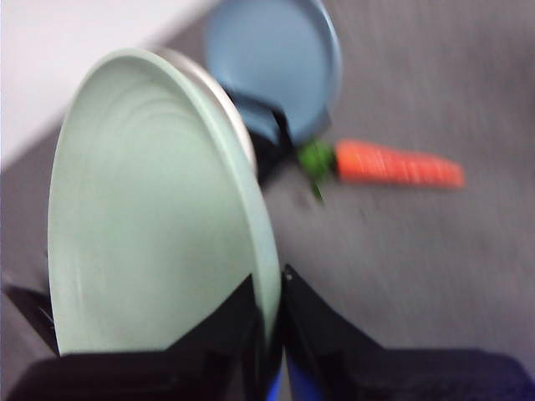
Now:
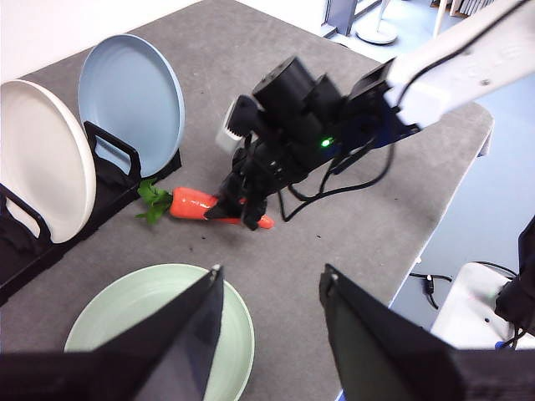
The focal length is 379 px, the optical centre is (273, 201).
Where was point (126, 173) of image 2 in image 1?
[272, 137]
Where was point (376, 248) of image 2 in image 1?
out of view
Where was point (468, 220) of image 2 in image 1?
out of view
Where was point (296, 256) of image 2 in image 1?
[511, 219]
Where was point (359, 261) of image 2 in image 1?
out of view
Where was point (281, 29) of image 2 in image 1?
out of view
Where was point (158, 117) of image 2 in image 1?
[305, 63]
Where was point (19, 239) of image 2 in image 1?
hidden
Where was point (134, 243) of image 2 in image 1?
[299, 219]
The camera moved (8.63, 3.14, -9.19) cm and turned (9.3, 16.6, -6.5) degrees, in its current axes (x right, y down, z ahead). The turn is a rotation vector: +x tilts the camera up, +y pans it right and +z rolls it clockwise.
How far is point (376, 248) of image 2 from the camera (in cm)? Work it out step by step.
Same point in image 1: out of view, so can't triangulate
Estimated depth ≈ 55.2 cm
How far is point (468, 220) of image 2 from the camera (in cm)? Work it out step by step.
Same point in image 1: out of view, so can't triangulate
Estimated depth ≈ 159.3 cm
